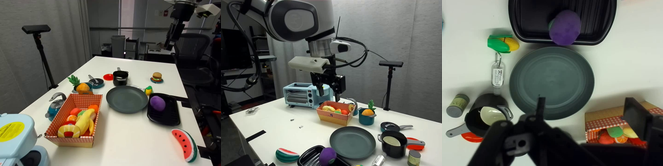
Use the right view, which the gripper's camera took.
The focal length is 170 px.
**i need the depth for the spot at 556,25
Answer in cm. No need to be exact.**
37 centimetres from the camera.

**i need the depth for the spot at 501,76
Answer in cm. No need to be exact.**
50 centimetres from the camera.

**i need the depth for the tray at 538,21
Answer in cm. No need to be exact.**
44 centimetres from the camera.

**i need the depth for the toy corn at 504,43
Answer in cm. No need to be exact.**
43 centimetres from the camera.

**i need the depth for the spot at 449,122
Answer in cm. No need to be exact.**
59 centimetres from the camera.

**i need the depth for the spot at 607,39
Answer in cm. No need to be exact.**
48 centimetres from the camera.

